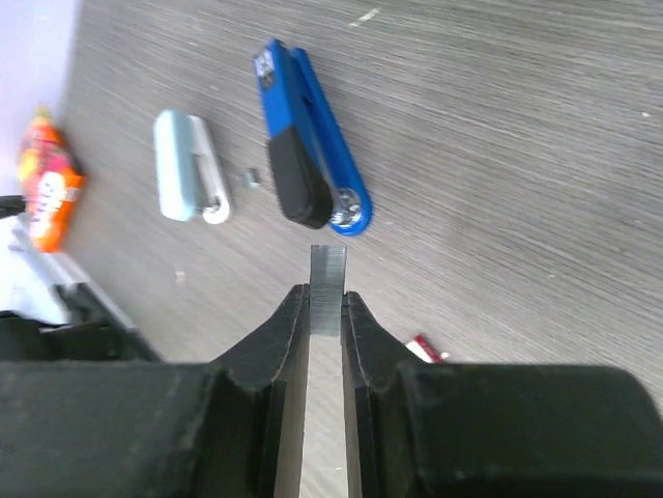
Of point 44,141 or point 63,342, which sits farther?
point 44,141

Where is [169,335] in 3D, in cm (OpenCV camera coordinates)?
(-17.5, 9.3, 43.1)

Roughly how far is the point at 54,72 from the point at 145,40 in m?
0.215

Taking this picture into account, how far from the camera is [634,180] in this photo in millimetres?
206

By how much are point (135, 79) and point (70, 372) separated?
0.492 m

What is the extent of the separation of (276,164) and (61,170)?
0.381 metres

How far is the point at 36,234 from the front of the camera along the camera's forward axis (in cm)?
53.8

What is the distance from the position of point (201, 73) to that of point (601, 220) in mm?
350

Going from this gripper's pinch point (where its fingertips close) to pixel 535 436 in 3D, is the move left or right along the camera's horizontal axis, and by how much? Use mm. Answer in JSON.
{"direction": "right", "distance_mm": 18}

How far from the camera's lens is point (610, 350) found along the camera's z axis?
215 millimetres

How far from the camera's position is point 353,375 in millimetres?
72

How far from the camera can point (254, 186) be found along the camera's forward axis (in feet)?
1.149

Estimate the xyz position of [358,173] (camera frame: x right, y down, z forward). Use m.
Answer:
(0.018, -0.053, 0.289)

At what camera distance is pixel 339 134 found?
0.294 m

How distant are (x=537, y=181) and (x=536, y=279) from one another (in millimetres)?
56

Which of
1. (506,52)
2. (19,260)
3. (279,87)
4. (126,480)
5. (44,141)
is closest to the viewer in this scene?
(126,480)

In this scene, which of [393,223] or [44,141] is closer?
[393,223]

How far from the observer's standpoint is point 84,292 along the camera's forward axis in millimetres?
510

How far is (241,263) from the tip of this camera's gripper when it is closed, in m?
0.229

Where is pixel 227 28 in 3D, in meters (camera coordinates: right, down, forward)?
(-0.094, -0.196, 0.359)

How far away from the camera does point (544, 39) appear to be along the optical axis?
0.225 metres

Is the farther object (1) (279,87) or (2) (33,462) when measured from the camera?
(1) (279,87)

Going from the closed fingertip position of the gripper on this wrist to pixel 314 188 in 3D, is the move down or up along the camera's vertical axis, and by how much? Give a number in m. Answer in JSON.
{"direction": "up", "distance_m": 0.054}

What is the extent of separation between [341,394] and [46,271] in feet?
1.694

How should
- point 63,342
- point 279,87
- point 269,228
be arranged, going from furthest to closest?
point 63,342, point 269,228, point 279,87

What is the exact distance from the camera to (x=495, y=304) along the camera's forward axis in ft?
0.808

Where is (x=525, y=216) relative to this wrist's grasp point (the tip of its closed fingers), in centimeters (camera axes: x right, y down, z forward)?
(11.5, -3.7, 8.5)
